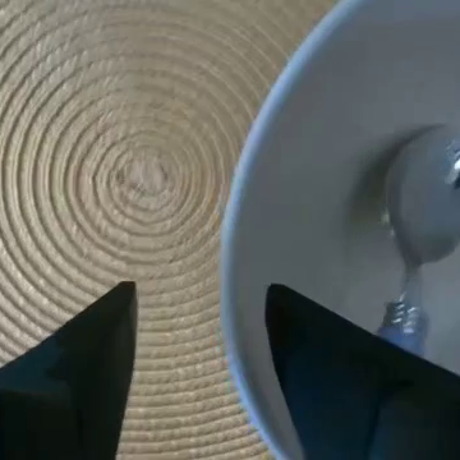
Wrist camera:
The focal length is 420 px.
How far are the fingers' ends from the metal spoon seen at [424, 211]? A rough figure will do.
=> That's about 11 centimetres.
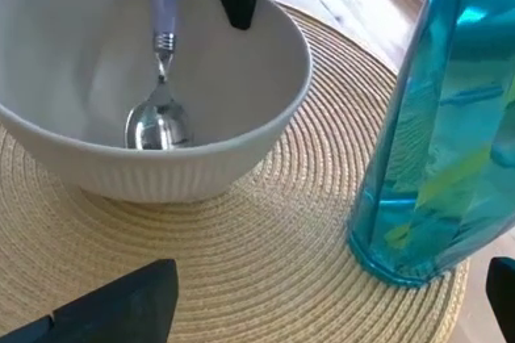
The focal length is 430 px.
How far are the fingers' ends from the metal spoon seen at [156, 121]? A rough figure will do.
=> That's about 18 centimetres.
